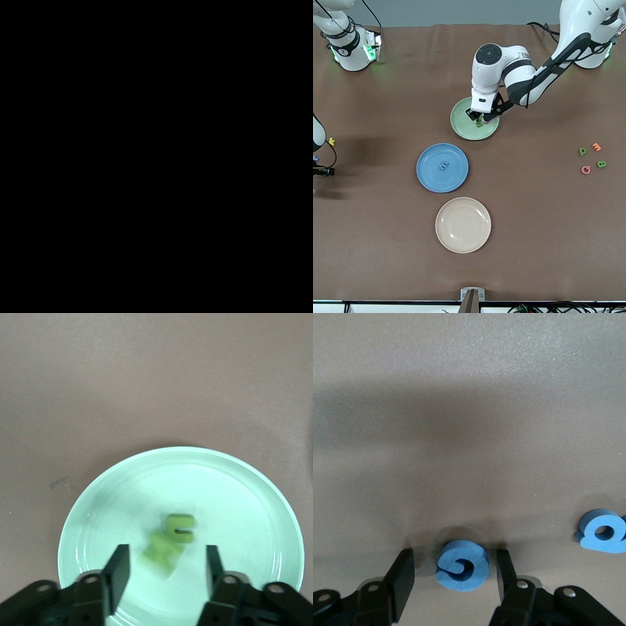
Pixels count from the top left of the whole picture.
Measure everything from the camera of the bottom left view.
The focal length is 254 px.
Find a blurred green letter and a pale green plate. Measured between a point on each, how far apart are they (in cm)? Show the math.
Blurred green letter: at (161, 551), depth: about 21.1 cm
Pale green plate: at (252, 501), depth: about 20.5 cm
Offset in the image plane: about 8.6 cm
Depth offset = 21.1 - 20.5 = 0.6 cm
Total distance = sqrt(offset in the image plane^2 + depth offset^2) = sqrt(8.6^2 + 0.6^2) = 8.6 cm
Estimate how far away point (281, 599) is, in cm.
10.1
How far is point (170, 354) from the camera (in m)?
0.20
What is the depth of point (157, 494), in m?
0.21
